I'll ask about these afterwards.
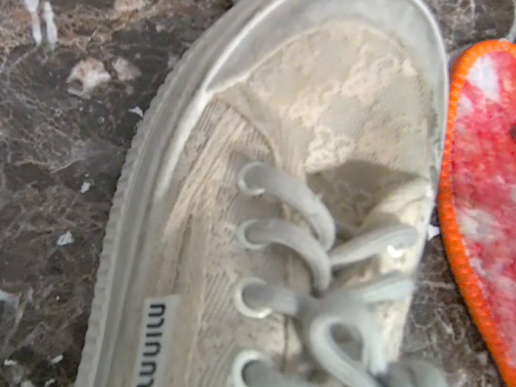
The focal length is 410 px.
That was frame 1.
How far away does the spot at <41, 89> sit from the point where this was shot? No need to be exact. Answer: About 5 inches.
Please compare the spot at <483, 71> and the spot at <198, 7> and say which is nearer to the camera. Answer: The spot at <198, 7>.
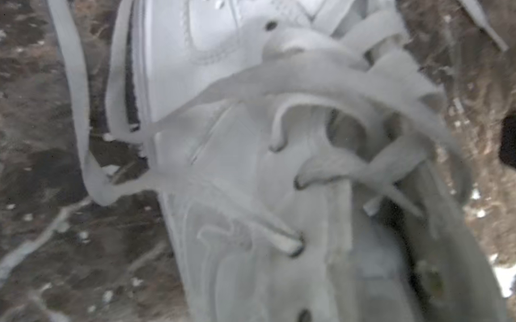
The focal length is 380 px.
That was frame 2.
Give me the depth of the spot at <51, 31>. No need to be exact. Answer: About 7 inches.
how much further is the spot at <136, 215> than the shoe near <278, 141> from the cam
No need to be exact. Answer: About 3 inches.
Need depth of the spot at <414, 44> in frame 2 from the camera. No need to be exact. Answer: About 8 inches.
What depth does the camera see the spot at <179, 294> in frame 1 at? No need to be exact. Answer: About 4 inches.
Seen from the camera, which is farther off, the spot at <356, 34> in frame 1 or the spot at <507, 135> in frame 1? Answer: The spot at <507, 135> in frame 1.
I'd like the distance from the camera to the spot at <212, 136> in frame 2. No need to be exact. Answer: About 4 inches.
